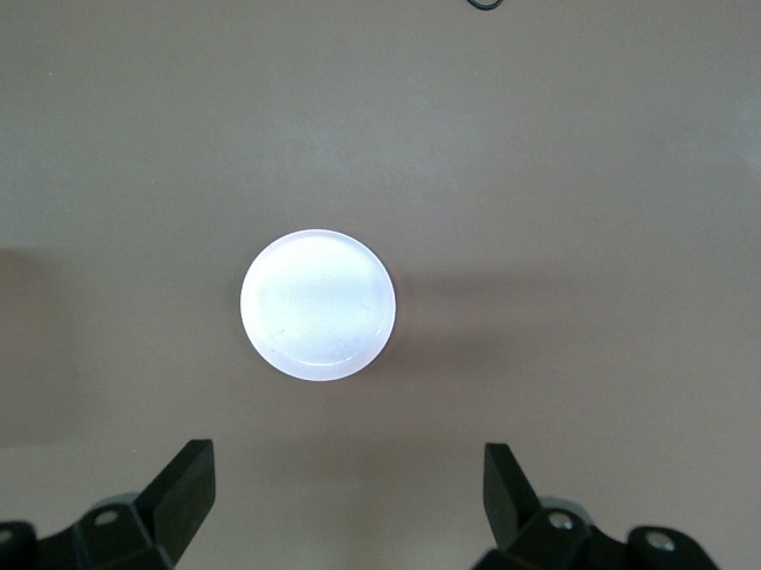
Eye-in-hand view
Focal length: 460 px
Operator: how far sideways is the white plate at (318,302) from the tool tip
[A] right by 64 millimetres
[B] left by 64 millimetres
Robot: B
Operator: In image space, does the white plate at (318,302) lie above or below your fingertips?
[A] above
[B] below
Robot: A
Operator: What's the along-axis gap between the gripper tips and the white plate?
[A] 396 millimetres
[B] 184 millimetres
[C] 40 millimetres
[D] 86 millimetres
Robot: A
